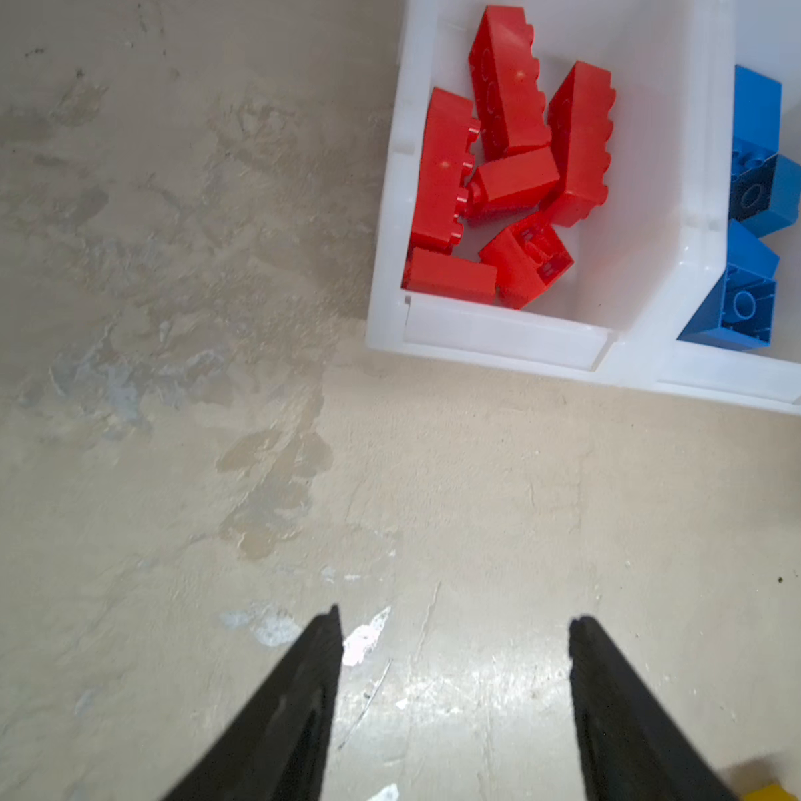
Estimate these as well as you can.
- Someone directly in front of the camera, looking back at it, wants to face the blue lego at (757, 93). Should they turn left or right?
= left
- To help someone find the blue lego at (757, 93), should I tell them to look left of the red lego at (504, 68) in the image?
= no
